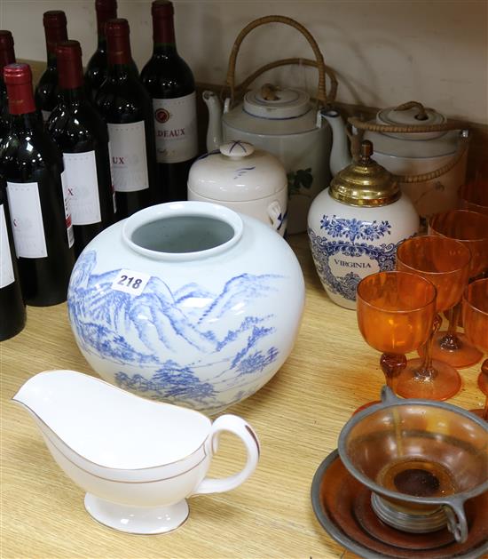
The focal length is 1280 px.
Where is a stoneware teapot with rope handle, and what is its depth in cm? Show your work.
Location: (279, 122)
Endpoints: (244, 27), (306, 227)
Span in the image = sqrt((306 - 244)^2 + (227 - 27)^2) = 209 px
Physical span: about 25.1 cm
Depth = focal length * physical span / span in the image = 1280 * 25.1 / 209 = 153.7 cm
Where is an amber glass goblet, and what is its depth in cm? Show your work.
Location: (450, 292)
Endpoints: (428, 399), (437, 237)
Span in the image = sqrt((437 - 428)^2 + (399 - 237)^2) = 162 px
Physical span: about 16.6 cm
Depth = focal length * physical span / span in the image = 1280 * 16.6 / 162 = 131.2 cm
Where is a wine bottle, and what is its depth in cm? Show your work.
Location: (81, 149)
Endpoints: (66, 41), (93, 236)
Span in the image = sqrt((93 - 66)^2 + (236 - 41)^2) = 197 px
Physical span: about 22.0 cm
Depth = focal length * physical span / span in the image = 1280 * 22.0 / 197 = 142.9 cm
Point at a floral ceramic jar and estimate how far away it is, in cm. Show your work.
Location: (186, 305)
Endpoints: (67, 301), (302, 307)
Span in the image = sqrt((302 - 67)^2 + (307 - 301)^2) = 235 px
Physical span: about 21.9 cm
Depth = focal length * physical span / span in the image = 1280 * 21.9 / 235 = 119.3 cm
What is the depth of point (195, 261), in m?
1.19
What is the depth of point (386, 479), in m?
1.15
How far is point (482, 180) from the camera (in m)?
1.45
